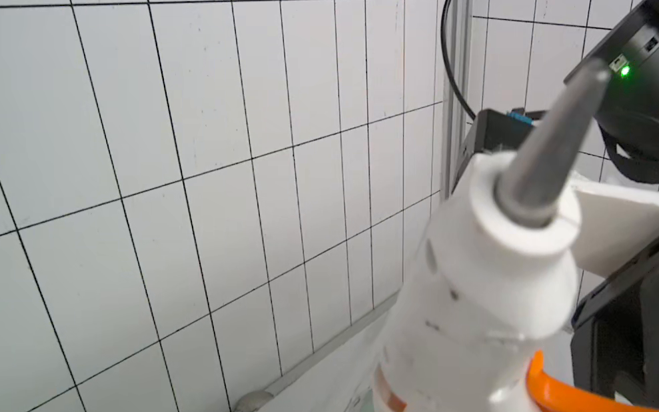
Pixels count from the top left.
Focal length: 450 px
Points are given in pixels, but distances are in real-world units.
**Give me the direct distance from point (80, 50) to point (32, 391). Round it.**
29 centimetres

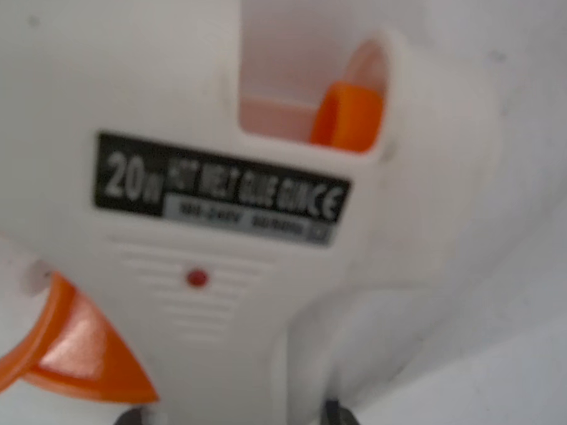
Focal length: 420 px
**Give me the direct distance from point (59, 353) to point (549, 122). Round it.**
9 centimetres

